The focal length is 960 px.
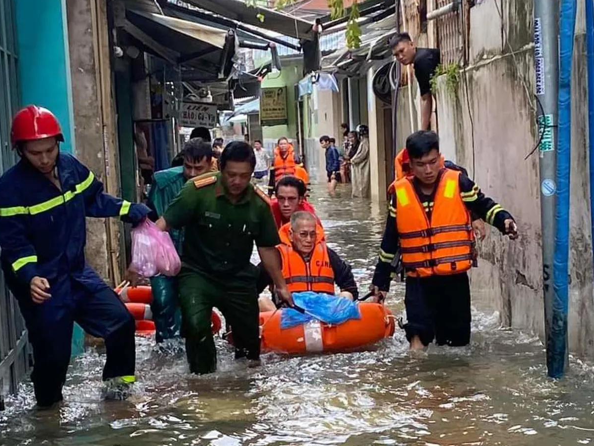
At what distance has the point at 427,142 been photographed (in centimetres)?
649

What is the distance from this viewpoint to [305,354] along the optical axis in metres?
7.26

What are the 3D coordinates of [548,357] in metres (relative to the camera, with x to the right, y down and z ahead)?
(1.58, 0.84, 6.02)

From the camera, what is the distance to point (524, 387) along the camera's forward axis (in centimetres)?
606

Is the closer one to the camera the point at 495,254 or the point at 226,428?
the point at 226,428

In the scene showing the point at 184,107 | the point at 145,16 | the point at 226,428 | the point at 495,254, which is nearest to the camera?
the point at 226,428

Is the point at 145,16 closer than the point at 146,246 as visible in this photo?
No

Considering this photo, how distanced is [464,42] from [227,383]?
473 centimetres

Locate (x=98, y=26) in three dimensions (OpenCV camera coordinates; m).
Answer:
(-1.89, -1.86, 9.11)

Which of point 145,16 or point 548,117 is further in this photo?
point 145,16

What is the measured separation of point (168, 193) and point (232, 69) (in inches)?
277

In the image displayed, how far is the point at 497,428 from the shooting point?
526 centimetres

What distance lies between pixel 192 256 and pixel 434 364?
6.23 feet

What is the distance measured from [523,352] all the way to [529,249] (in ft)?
2.98

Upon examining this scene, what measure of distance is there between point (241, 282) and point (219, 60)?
7854mm

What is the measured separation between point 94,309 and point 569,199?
117 inches

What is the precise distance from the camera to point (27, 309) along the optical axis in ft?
18.1

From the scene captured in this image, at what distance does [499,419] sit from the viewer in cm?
543

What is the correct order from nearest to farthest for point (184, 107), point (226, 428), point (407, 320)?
1. point (226, 428)
2. point (407, 320)
3. point (184, 107)

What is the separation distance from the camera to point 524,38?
725 centimetres

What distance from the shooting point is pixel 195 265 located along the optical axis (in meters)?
6.74

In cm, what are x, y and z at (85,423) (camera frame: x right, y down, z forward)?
(-123, 117, 559)

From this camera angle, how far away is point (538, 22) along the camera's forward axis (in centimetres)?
577
